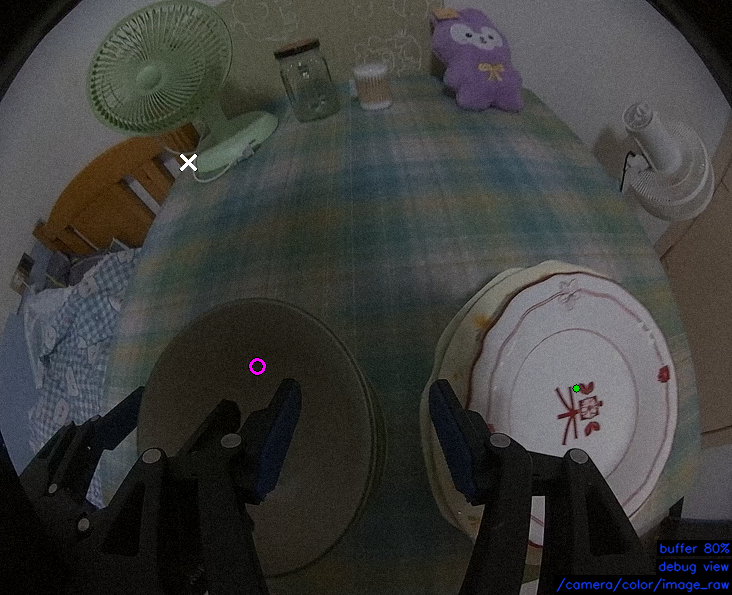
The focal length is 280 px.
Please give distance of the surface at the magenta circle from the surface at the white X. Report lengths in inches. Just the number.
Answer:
20.5
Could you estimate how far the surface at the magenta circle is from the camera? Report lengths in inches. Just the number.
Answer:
5.3
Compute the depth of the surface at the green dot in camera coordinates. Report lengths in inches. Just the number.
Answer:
5.7
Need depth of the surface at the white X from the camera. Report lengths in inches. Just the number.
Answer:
16.4
